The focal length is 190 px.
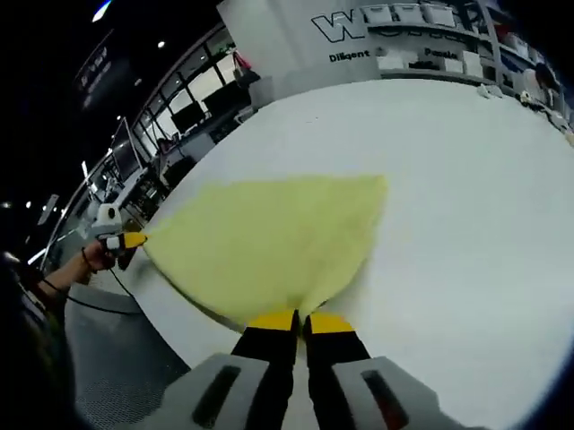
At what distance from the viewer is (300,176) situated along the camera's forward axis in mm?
295

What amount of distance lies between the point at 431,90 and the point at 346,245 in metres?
0.73

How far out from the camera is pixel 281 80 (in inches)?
79.03

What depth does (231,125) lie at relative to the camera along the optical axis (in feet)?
6.91

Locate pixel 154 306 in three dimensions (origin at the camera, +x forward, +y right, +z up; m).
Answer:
(0.224, -0.237, -0.138)

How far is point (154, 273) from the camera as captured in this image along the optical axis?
0.926 ft

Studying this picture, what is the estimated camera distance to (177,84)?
2809 millimetres

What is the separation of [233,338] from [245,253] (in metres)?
0.10

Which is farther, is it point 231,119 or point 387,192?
point 231,119

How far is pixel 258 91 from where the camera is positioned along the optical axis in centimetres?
187.9

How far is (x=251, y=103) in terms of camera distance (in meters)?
2.14

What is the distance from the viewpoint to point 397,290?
13.6 cm

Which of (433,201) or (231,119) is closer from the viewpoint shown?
(433,201)

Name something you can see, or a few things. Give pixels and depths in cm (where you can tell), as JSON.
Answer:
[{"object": "garment", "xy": [269, 246], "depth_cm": 19.8}, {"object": "lettered wall", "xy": [359, 36]}, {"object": "table", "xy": [466, 179]}]

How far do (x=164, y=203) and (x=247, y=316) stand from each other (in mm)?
568

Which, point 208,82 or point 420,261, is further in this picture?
point 208,82

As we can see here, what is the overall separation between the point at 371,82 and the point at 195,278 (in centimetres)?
102.4

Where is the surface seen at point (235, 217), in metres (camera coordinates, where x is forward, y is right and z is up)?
(0.265, -0.091, 0.010)
